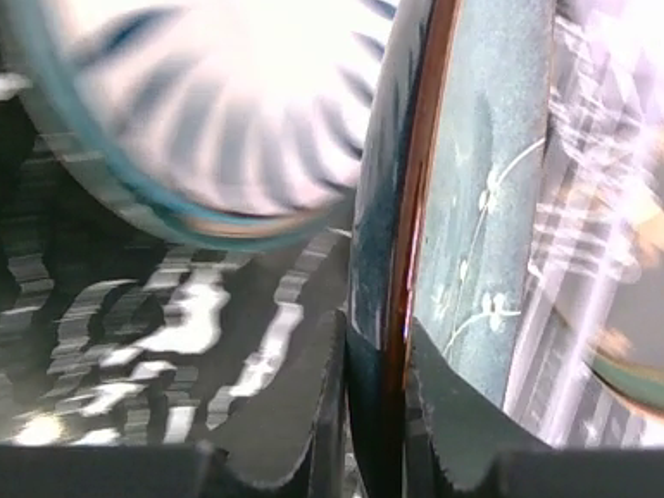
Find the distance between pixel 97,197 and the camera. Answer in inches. 10.0
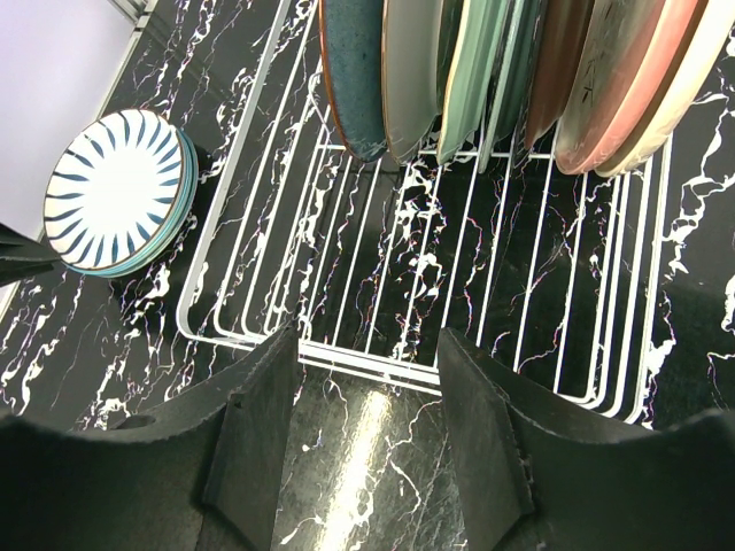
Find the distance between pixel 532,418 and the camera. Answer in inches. 3.0
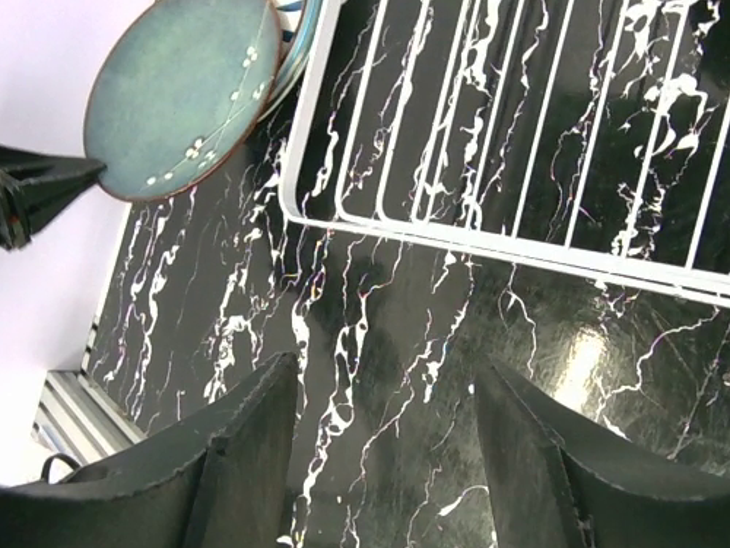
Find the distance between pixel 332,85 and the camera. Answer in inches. 18.1
